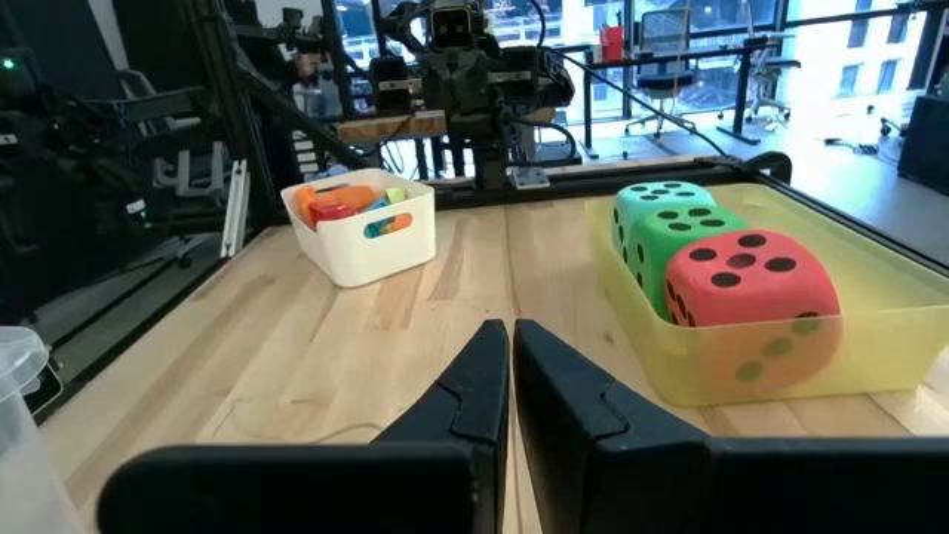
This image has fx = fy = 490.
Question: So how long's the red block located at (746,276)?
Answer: 104 millimeters.

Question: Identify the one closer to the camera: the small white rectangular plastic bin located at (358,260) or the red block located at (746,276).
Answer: The red block.

